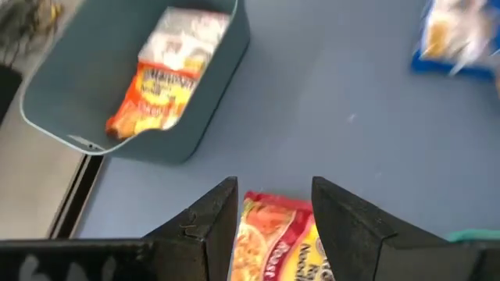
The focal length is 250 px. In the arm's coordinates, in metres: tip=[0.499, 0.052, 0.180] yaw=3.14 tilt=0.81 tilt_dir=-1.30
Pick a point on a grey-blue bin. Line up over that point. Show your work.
Grey-blue bin: pixel (86, 78)
Where the gripper would land: (306, 224)
Offset right in the image ≈ -0.268 m
Offset up in the image ≈ 0.192 m
Image right, in the arm's axes = (cos(yaw), sin(yaw)) = (cos(3.14), sin(3.14)) = (-1.000, 0.002)
Image up, in the arm's axes = (-sin(yaw), cos(yaw)) = (-0.002, -1.000)
Move = offset right × image right + offset up × image up = -0.268 × (-1.000, 0.002) + 0.192 × (-0.002, -1.000) = (0.268, -0.193) m
New position = tip + move = (0.499, 0.052) + (0.268, -0.193) = (0.767, -0.141) m
Length of the move = √(0.268² + (-0.193)²) = 0.330 m
Lined up before the move (within 0.02 m)? 0.330 ≥ 0.02, so no
